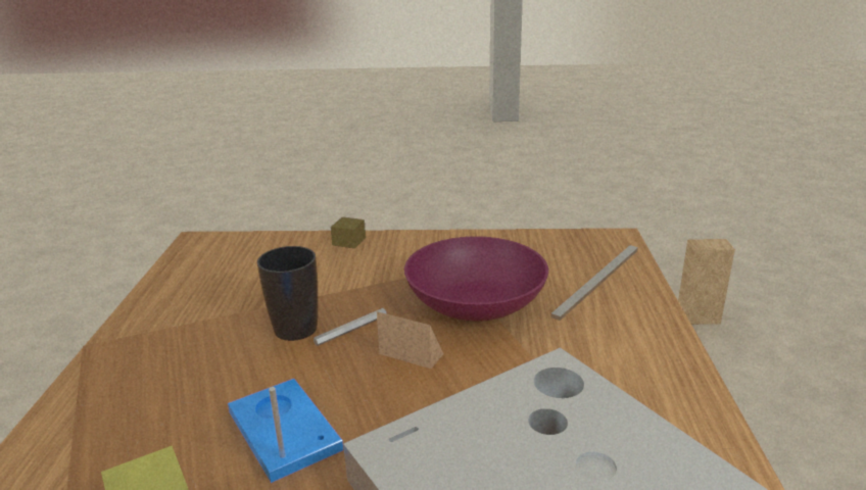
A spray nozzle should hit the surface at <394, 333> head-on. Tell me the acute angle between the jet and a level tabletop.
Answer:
0 deg.
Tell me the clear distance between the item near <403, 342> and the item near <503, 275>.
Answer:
3.9 cm.
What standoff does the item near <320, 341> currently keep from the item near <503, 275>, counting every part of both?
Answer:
3.4 cm.
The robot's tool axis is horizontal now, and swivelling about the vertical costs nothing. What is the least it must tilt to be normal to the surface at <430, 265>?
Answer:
36 deg.
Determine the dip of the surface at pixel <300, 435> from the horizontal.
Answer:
0 deg.
